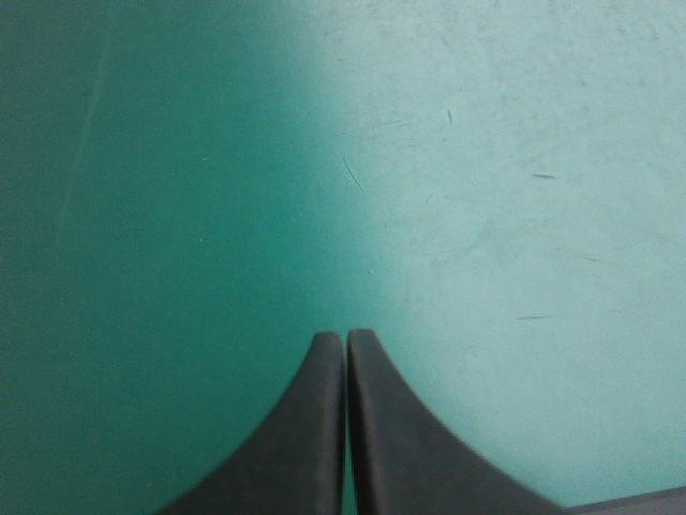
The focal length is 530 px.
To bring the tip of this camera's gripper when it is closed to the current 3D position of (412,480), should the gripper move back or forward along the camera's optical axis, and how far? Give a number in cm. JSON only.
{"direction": "back", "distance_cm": 5.6}

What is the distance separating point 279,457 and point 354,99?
19.7 cm

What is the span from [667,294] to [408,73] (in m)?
0.14

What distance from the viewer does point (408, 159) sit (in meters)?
0.23

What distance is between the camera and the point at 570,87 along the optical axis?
0.762 ft

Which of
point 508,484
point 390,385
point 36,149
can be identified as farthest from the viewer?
point 36,149

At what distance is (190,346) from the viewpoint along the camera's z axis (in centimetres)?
21.9

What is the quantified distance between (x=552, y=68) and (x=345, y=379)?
7.63 inches

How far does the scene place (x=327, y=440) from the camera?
0.246 ft

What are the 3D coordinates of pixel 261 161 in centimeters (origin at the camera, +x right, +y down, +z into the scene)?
(-3.5, -3.2, 24.0)

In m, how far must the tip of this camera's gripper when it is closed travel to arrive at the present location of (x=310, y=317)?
0.10

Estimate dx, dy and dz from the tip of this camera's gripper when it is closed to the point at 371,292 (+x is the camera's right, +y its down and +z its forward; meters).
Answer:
(0.012, -0.006, 0.095)

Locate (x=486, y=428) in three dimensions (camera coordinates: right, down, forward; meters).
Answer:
(0.053, 0.072, 0.194)

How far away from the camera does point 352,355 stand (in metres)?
0.10

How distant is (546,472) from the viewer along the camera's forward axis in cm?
18.6

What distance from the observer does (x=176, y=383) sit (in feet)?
0.70

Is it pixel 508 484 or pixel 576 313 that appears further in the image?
pixel 576 313

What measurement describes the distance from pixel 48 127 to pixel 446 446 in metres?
0.26

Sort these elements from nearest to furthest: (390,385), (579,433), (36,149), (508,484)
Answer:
(508,484) < (390,385) < (579,433) < (36,149)

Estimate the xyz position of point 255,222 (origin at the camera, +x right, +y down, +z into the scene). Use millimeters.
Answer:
(-36, -4, 231)

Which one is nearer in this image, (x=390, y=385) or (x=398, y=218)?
(x=390, y=385)

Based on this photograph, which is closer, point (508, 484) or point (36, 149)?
point (508, 484)

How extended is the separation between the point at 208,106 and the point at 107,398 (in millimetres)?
136

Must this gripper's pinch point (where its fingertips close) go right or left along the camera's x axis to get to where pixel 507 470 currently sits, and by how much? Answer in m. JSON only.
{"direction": "right", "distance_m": 0.058}

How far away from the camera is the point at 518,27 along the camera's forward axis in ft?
0.80

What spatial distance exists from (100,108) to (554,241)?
0.22 metres

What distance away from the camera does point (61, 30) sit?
0.917 ft
